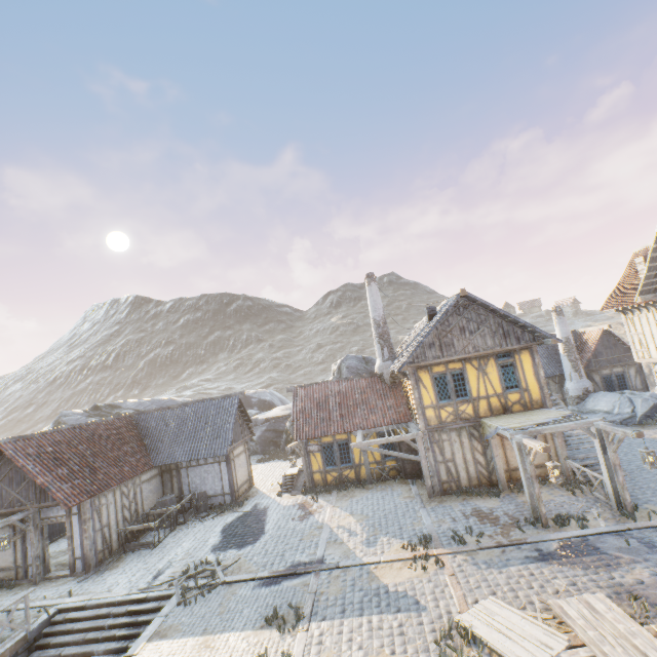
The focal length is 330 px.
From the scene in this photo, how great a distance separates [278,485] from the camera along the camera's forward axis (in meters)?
20.6

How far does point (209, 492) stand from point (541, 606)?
53.4 feet

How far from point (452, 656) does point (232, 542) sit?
10.1 meters

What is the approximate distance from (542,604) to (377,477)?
10600 mm

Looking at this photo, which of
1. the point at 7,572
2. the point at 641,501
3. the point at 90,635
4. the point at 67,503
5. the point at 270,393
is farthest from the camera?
the point at 270,393

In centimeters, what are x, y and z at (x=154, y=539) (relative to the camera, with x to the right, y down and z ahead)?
(-783, 949, 1477)

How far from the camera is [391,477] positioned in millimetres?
18000

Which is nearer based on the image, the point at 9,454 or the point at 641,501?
the point at 641,501

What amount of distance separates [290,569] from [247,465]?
10610 mm

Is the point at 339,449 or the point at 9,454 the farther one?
the point at 339,449

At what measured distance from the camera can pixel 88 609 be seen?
11.3 metres

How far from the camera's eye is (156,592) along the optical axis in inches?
445

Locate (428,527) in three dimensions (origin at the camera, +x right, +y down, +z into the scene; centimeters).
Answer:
(377, 749, 1238)

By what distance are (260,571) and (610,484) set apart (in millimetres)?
12555

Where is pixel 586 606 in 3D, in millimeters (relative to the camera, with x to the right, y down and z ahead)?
(5756, 6191, 7324)

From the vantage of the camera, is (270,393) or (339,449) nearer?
(339,449)

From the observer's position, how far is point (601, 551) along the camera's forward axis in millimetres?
9383

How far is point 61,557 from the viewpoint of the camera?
15641mm

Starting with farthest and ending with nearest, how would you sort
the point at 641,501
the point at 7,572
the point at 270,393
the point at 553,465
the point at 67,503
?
the point at 270,393 → the point at 7,572 → the point at 67,503 → the point at 641,501 → the point at 553,465

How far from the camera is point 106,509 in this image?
14.9m

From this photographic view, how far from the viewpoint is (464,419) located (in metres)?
15.1

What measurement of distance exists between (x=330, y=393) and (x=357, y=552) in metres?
9.58

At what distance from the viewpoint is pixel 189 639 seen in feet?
29.3
